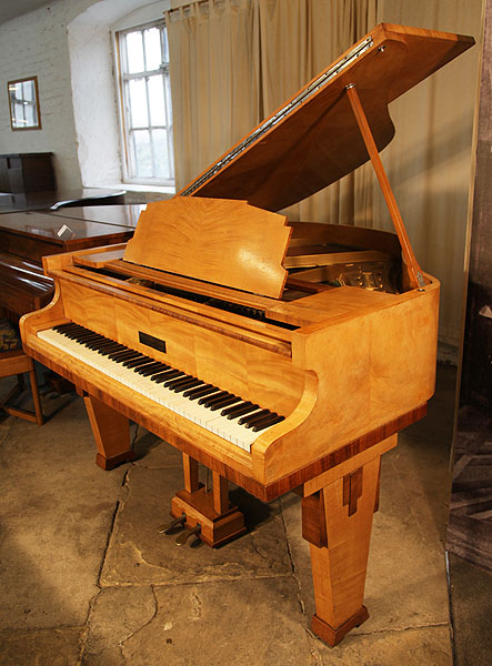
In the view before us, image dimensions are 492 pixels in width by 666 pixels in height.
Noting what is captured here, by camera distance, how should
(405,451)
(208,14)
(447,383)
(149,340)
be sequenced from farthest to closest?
(208,14) → (447,383) → (405,451) → (149,340)

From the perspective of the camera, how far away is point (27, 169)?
8.05 meters

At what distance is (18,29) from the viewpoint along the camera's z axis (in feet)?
26.8

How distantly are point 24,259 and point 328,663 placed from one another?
9.27 feet

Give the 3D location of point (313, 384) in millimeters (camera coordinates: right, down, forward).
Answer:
(167, 128, 1475)

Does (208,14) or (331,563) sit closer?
(331,563)

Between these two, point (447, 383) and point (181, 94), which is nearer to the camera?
point (447, 383)

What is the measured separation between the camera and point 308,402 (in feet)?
4.84

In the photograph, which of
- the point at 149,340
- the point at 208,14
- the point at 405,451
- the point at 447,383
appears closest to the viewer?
the point at 149,340

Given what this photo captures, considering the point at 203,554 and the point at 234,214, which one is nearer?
the point at 234,214

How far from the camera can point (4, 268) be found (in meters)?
3.49

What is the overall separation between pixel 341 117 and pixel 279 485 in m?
1.33

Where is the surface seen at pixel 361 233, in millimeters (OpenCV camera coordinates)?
(542, -467, 2803)

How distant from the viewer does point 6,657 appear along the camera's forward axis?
1833 mm

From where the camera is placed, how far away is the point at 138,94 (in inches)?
296

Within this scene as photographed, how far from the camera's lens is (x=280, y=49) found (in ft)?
15.4

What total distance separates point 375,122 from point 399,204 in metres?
1.94

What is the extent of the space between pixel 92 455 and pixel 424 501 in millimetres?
1630

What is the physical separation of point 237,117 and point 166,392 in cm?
400

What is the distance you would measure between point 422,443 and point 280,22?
342 cm

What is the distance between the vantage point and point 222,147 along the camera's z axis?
18.0 feet

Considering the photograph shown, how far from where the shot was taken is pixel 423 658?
1781 mm

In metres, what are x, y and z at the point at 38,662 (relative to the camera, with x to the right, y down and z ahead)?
(-0.63, 1.00, 1.82)
